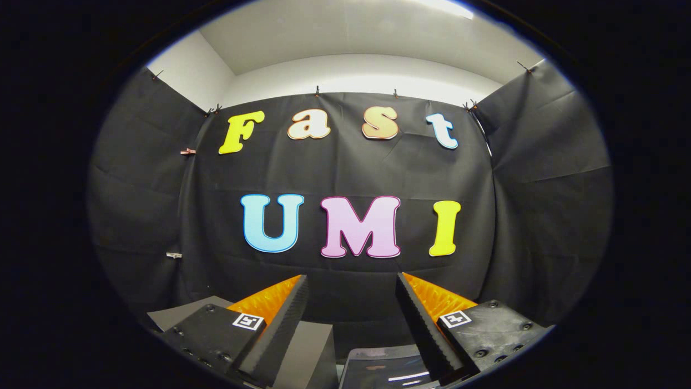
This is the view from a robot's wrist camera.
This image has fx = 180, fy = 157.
Please compute the straight-line distance between pixel column 271, row 136 and pixel column 362, row 308.
Options: 276 mm | 140 mm | 1080 mm | 546 mm
Answer:
1080 mm
what depth is pixel column 325, row 193 at
Options: 810 mm | 3391 mm | 1657 mm
Answer:
810 mm
How far away does pixel column 362, row 308 sit from the point where this was shot?
Options: 672 mm | 191 mm | 102 mm | 359 mm
Answer:
672 mm
Which object, pixel column 409, row 268 or pixel column 477, row 135, has more distance to the camera?
Options: pixel column 477, row 135 | pixel column 409, row 268
Answer:
pixel column 477, row 135
Which is nearer in depth, pixel column 458, row 233 or pixel column 271, row 136?
Options: pixel column 458, row 233 | pixel column 271, row 136
Answer:
pixel column 458, row 233
